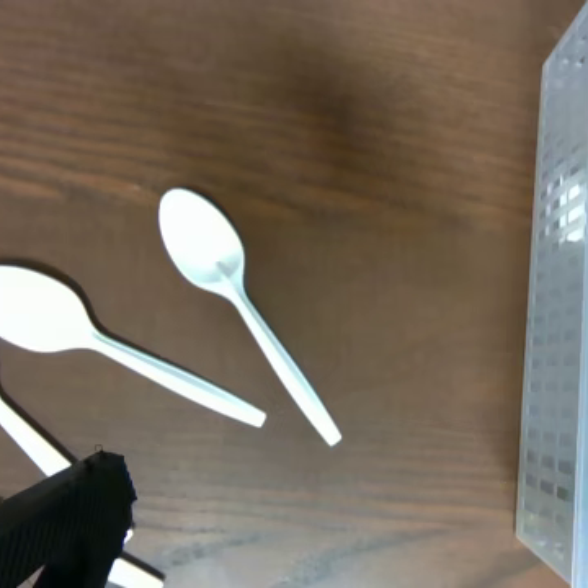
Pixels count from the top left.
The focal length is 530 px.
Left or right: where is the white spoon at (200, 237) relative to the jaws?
left

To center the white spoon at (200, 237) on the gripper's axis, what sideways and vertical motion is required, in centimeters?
left by 9.9; down by 3.2

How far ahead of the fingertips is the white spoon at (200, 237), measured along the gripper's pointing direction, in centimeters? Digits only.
21.7

